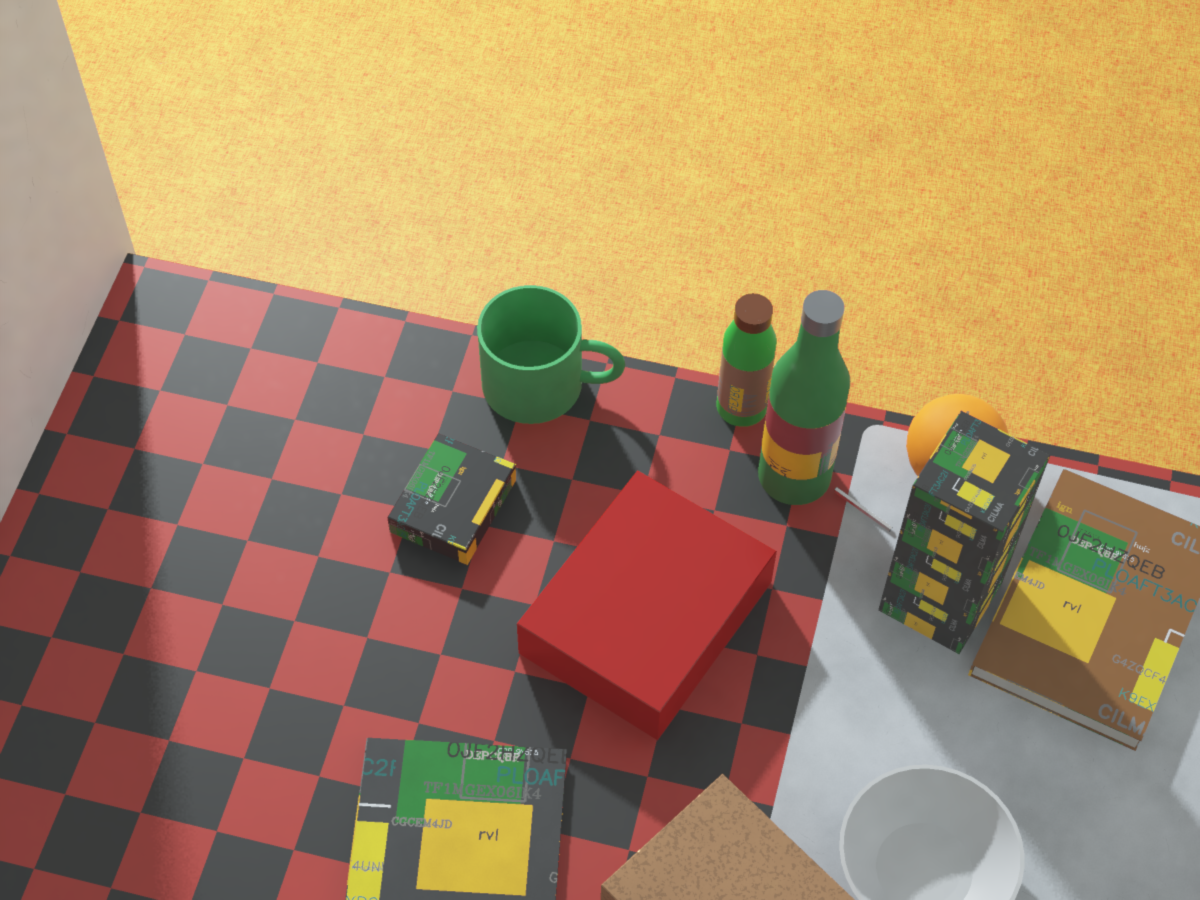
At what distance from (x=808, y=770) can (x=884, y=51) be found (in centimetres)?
156.2

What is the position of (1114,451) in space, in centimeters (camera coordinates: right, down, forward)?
(63.5, 0.2, 245.1)

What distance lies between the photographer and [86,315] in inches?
66.14

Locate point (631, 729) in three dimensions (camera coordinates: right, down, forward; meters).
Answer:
(0.024, 0.212, 1.503)

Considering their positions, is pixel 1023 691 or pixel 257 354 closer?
pixel 1023 691

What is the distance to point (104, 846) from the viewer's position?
145.1cm

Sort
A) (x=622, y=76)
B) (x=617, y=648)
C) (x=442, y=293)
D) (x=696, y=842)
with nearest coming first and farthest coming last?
(x=696, y=842) < (x=617, y=648) < (x=442, y=293) < (x=622, y=76)

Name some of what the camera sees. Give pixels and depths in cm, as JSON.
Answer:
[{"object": "box", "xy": [452, 498], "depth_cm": 158.1}]

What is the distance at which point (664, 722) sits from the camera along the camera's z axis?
1487mm

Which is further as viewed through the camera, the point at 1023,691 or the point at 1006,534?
the point at 1023,691

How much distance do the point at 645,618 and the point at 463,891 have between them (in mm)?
242

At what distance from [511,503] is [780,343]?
0.990 metres

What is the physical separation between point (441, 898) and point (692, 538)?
333 millimetres

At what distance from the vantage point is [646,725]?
58.62 inches

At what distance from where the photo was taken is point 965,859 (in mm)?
1445

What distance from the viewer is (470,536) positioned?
1.562m

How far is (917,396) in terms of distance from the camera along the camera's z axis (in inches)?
98.12

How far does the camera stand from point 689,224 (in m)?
2.635
